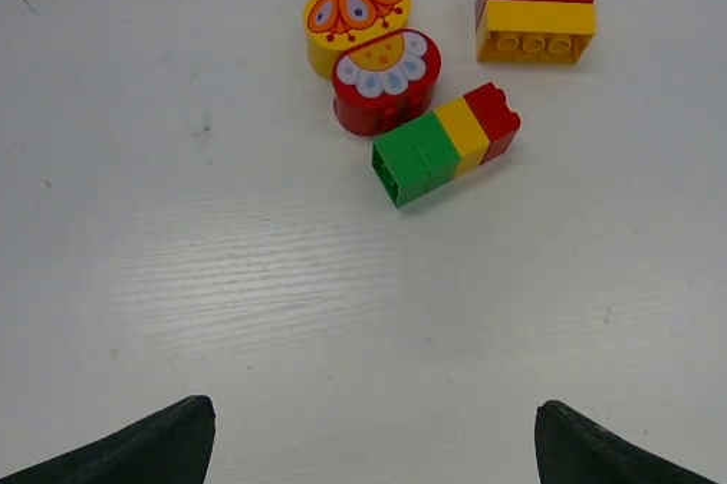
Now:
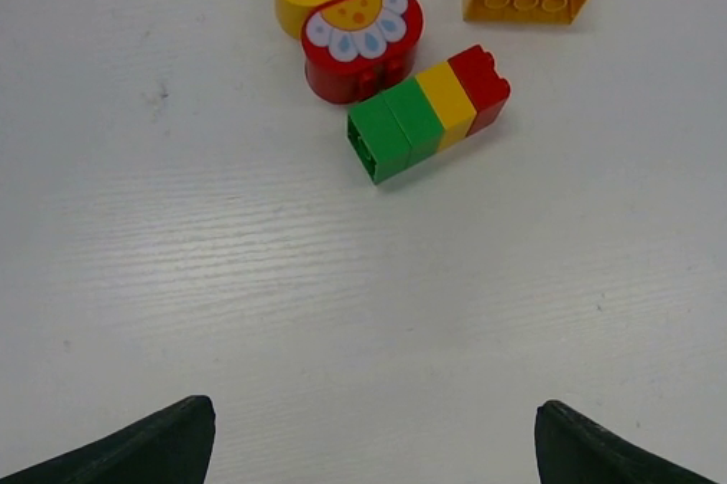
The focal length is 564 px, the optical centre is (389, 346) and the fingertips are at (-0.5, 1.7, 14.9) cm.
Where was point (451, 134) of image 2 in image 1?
[466, 162]
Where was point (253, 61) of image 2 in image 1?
[287, 98]
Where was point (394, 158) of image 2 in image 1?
[415, 183]
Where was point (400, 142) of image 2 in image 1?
[420, 169]
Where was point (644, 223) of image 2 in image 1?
[647, 243]
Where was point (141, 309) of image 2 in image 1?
[181, 320]
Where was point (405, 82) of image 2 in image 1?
[425, 115]
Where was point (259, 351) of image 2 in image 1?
[288, 359]
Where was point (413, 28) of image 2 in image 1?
[431, 68]
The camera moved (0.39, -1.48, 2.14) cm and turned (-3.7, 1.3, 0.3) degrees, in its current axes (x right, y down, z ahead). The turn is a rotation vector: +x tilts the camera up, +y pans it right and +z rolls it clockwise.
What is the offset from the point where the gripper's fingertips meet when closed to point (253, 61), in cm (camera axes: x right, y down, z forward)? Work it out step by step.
Same point in image 1: (287, 98)
Lens distortion: small
Without the rotation = (287, 98) rotated by (3.7, -1.3, -0.3) degrees = (269, 53)
Parallax in x = 269 - 253 = 16 px
Pixels from centre = 269 - 389 = -120 px
Depth = (focal length · move right - pixels from centre · move ahead) / parallax = (564 · 0.39 - (-120) · 2.14) / 16 = (219.96 - (-256.8)) / 16 = 476.76 / 16 = 29.8 cm
Right of the camera ≈ -7.3 cm
Down from the camera ≈ -15.3 cm
Offset = (right, down, depth) - fingertips = (-7.3, -15.3, 29.8) - (-0.5, 1.7, 14.9) = (-6.8, -17.0, 14.9) cm
Between the fingers? no
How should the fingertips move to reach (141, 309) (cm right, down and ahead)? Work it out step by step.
Same point in image 1: (181, 320)
Lens distortion: small
Without the rotation = (181, 320) rotated by (3.7, -1.3, -0.3) degrees = (165, 284)
Parallax in y = 284 - 309 = -25 px
Pixels from centre = 284 - 346 = -62 px
Depth = (focal length · move down - pixels from centre · move ahead) / parallax = (564 · (-1.48) - (-62) · 2.14) / (-25) = (-834.72 - (-132.68)) / (-25) = -702.04 / (-25) = 28.1 cm
Right of the camera ≈ -12.5 cm
Down from the camera ≈ -1.9 cm
Offset = (right, down, depth) - fingertips = (-12.5, -1.9, 28.1) - (-0.5, 1.7, 14.9) = (-12.0, -3.6, 13.2) cm
Between the fingers? no
